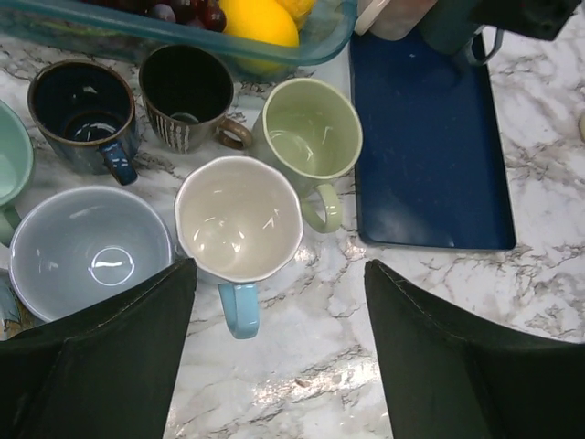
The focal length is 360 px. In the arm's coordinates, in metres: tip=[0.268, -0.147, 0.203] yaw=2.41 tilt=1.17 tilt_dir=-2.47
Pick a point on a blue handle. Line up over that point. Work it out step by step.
Blue handle: at (239, 297)
Where the gripper would land: (236, 286)
Gap right in the image ≈ 0.002 m
Gap up in the image ≈ -0.006 m
Image right, in the arm's axes = (cos(yaw), sin(yaw)) = (cos(2.41), sin(2.41)) = (-0.744, 0.668)
Image up, in the arm's axes = (-sin(yaw), cos(yaw)) = (-0.668, -0.744)
Move = gap right × image right + gap up × image up = 0.002 × (-0.744, 0.668) + (-0.006) × (-0.668, -0.744) = (0.003, 0.006) m
New position = tip + move = (0.268, -0.147) + (0.003, 0.006) = (0.271, -0.141) m
Distance to move = √(0.003² + 0.006²) = 0.007 m
Lined up before moving (within 0.02 m)? 0.007 < 0.02, so yes
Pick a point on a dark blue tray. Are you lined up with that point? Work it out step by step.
Dark blue tray: at (431, 185)
Where the gripper would land: (236, 286)
Gap right in the image ≈ 0.249 m
Gap up in the image ≈ 0.135 m
Image right, in the arm's axes = (cos(yaw), sin(yaw)) = (cos(2.41), sin(2.41)) = (-0.744, 0.668)
Image up, in the arm's axes = (-sin(yaw), cos(yaw)) = (-0.668, -0.744)
Move = gap right × image right + gap up × image up = 0.249 × (-0.744, 0.668) + 0.135 × (-0.668, -0.744) = (-0.275, 0.066) m
New position = tip + move = (0.268, -0.147) + (-0.275, 0.066) = (-0.007, -0.081) m
Distance to move = √((-0.275)² + 0.066²) = 0.283 m
Lined up (within 0.02 m)? 0.283 ≥ 0.02, so no
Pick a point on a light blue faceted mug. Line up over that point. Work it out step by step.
Light blue faceted mug: at (239, 219)
Where the gripper would land: (236, 286)
Gap right in the image ≈ 0.003 m
Gap up in the image ≈ 0.049 m
Image right, in the arm's axes = (cos(yaw), sin(yaw)) = (cos(2.41), sin(2.41)) = (-0.744, 0.668)
Image up, in the arm's axes = (-sin(yaw), cos(yaw)) = (-0.668, -0.744)
Move = gap right × image right + gap up × image up = 0.003 × (-0.744, 0.668) + 0.049 × (-0.668, -0.744) = (-0.035, -0.034) m
New position = tip + move = (0.268, -0.147) + (-0.035, -0.034) = (0.233, -0.181) m
Distance to move = √((-0.035)² + (-0.034)²) = 0.049 m
Lined up before moving (within 0.02 m)? 0.049 ≥ 0.02, so no
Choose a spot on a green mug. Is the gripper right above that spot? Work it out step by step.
Green mug: at (307, 134)
Where the gripper would land: (236, 286)
Gap right in the image ≈ 0.079 m
Gap up in the image ≈ 0.159 m
Image right, in the arm's axes = (cos(yaw), sin(yaw)) = (cos(2.41), sin(2.41)) = (-0.744, 0.668)
Image up, in the arm's axes = (-sin(yaw), cos(yaw)) = (-0.668, -0.744)
Move = gap right × image right + gap up × image up = 0.079 × (-0.744, 0.668) + 0.159 × (-0.668, -0.744) = (-0.165, -0.066) m
New position = tip + move = (0.268, -0.147) + (-0.165, -0.066) = (0.103, -0.213) m
Distance to move = √((-0.165)² + (-0.066)²) = 0.178 m
Lined up (within 0.02 m)? 0.178 ≥ 0.02, so no
